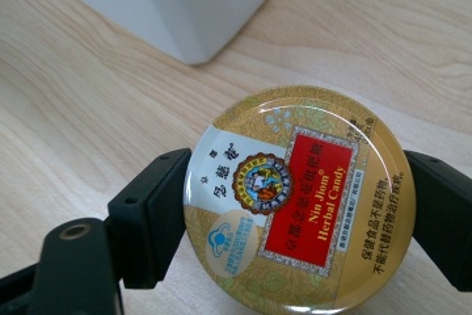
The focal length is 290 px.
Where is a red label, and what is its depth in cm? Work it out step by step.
Location: (303, 225)
Opposite edges: (294, 257), (327, 142)
Size in pixels = sqrt((327 - 294)^2 + (257 - 142)^2) = 120 px
True size ≈ 3.4 cm
Depth = focal length * true size / size in pixels = 290 * 3.4 / 120 = 8.2 cm
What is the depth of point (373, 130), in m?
0.084
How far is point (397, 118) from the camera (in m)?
0.142
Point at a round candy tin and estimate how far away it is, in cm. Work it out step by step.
Location: (300, 208)
Opposite edges: (185, 200), (413, 200)
Size in pixels = 413 - 185 = 228 px
True size ≈ 6.7 cm
Depth = focal length * true size / size in pixels = 290 * 6.7 / 228 = 8.5 cm
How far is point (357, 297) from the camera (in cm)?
7.8
